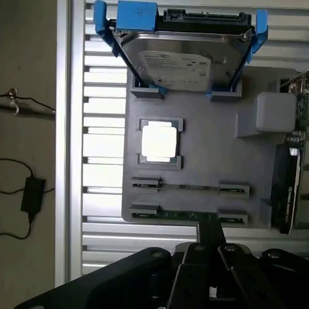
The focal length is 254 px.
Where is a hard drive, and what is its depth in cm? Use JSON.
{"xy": [177, 67], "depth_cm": 23.2}
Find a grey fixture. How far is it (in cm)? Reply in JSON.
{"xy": [196, 161], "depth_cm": 32.4}
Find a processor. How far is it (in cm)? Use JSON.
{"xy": [159, 141], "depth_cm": 31.0}
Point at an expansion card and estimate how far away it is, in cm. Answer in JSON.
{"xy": [292, 187], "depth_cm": 25.0}
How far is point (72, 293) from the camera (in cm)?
7.6
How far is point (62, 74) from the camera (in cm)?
32.9
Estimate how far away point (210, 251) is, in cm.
10.9
